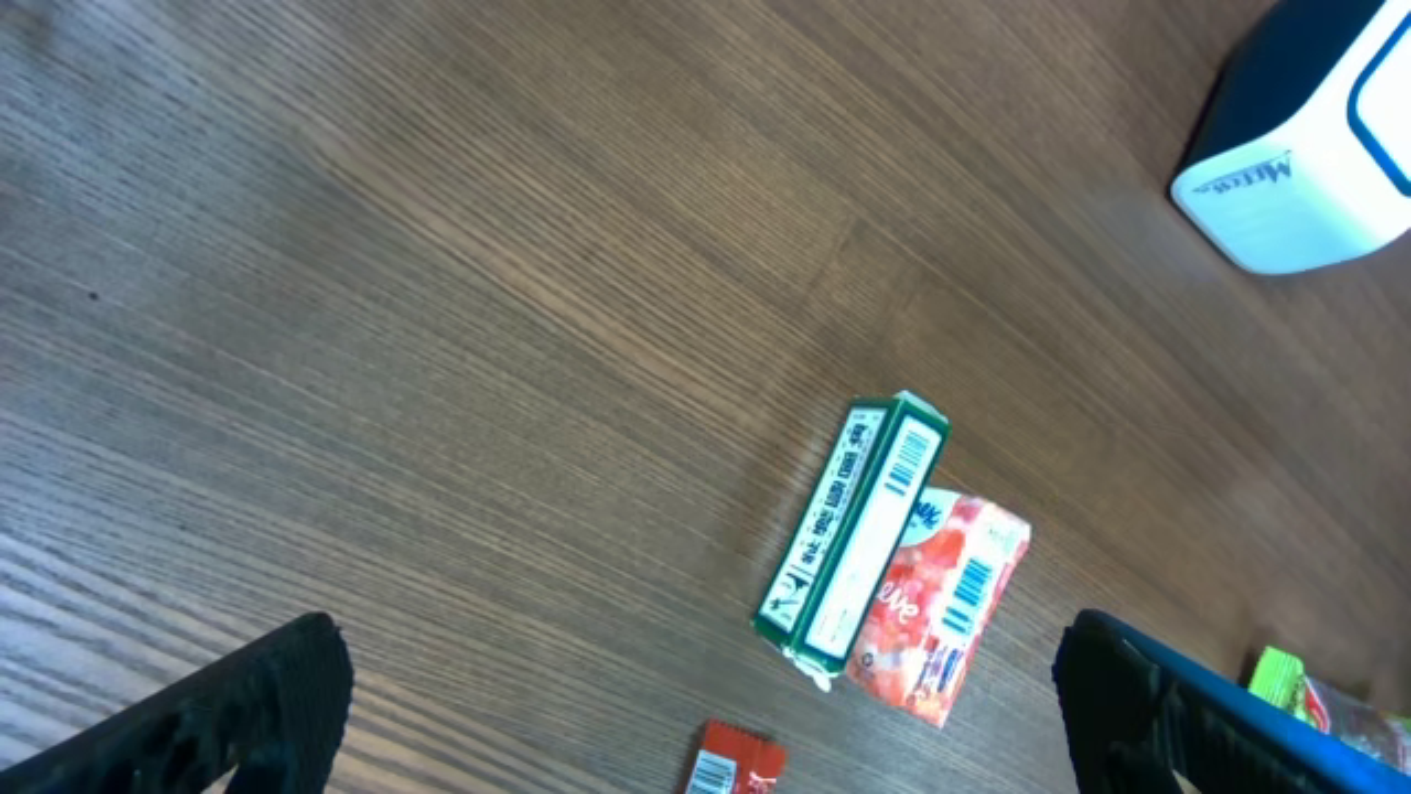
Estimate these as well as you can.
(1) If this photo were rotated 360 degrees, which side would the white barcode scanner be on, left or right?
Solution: Right.
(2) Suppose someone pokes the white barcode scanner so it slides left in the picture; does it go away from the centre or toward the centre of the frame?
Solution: Toward the centre.
